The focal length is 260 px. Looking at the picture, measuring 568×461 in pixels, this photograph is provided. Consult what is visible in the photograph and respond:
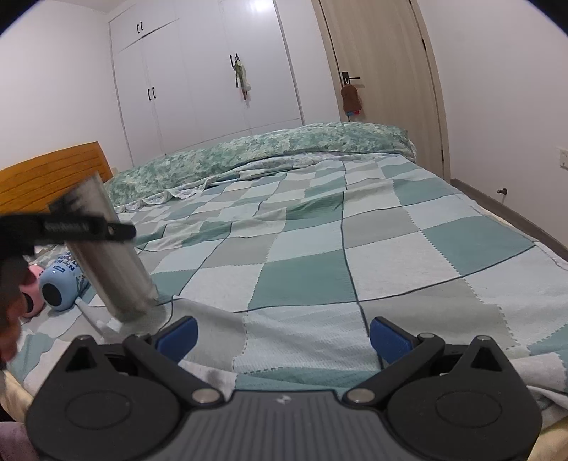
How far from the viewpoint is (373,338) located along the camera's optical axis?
12.7 cm

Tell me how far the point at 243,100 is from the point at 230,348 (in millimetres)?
2139

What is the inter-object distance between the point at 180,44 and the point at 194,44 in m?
0.146

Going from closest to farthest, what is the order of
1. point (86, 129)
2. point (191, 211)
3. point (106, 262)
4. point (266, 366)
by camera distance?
point (266, 366)
point (106, 262)
point (191, 211)
point (86, 129)

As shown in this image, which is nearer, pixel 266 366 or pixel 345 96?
pixel 266 366

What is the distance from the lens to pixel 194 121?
1.968m

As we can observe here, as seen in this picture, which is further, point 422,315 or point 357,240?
point 357,240

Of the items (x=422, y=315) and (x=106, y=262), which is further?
(x=106, y=262)

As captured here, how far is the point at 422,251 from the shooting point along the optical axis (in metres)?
0.246

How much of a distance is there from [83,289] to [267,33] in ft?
7.185

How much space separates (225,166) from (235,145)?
0.115 metres

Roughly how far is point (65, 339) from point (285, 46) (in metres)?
2.235

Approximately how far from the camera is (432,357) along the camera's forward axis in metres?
0.071

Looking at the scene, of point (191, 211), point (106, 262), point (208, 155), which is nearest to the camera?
point (106, 262)

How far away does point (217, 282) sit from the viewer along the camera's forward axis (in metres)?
0.304

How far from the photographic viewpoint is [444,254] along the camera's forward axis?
227 millimetres

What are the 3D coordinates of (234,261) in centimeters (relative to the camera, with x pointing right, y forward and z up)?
(-6.8, 35.1, -0.7)

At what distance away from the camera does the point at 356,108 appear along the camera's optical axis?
5.705ft

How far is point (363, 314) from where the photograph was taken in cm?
18.9

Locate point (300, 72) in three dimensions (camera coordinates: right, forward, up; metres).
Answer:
(0.117, 1.686, 1.429)

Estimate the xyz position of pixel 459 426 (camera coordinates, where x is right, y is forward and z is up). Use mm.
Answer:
(37, 38, -36)

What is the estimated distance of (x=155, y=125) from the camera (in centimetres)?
201.0

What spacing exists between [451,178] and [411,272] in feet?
7.428
